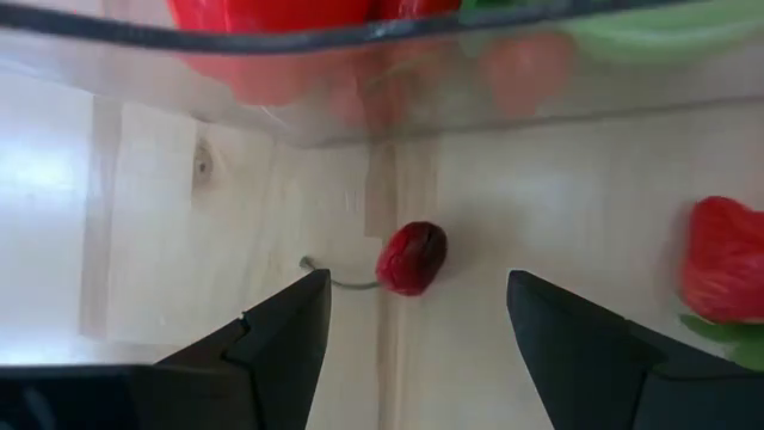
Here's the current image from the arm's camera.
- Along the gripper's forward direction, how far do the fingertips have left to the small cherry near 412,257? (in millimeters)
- 5 mm ahead.
